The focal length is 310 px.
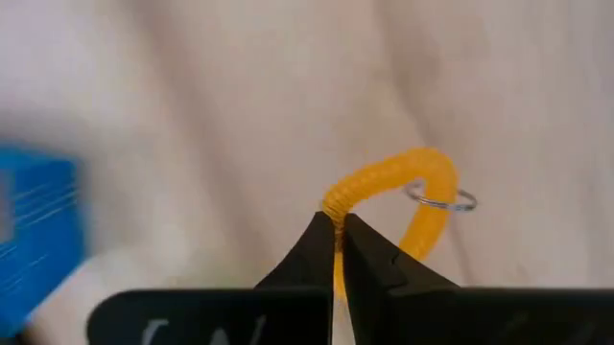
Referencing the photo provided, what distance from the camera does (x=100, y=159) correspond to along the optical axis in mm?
207

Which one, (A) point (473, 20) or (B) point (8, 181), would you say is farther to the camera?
(B) point (8, 181)

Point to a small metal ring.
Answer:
(440, 199)

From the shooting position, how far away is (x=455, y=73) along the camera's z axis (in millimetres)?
154

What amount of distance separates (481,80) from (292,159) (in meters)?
0.107

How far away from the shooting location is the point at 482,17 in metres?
0.145

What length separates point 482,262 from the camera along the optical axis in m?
0.181

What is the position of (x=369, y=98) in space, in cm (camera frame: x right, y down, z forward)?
(3.2, -4.1, 16.5)

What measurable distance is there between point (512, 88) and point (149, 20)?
19.7cm

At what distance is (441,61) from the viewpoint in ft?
0.505

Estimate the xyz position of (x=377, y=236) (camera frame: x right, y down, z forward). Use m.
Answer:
(0.019, 0.017, 0.085)

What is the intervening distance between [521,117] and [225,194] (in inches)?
6.72

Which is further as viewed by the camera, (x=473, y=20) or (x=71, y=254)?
(x=71, y=254)

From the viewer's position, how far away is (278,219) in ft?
0.647

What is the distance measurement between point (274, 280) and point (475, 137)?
14.3 centimetres

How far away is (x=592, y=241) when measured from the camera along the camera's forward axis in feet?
0.547

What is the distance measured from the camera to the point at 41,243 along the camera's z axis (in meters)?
0.212
